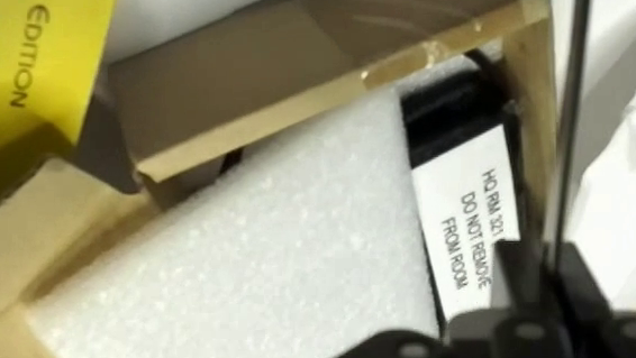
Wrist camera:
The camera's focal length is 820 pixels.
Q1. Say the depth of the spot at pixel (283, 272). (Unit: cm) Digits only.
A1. 24.2

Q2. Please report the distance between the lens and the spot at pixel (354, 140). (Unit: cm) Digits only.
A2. 22.7

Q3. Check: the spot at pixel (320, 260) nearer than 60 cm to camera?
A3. Yes.

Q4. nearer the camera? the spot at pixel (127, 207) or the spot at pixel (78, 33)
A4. spot at pixel (78, 33)

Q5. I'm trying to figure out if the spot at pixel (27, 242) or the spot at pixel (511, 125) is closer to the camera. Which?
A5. spot at pixel (27, 242)

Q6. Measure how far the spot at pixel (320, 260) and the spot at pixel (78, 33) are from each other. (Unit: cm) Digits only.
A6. 10.2

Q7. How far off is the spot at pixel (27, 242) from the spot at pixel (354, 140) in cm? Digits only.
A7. 8.7

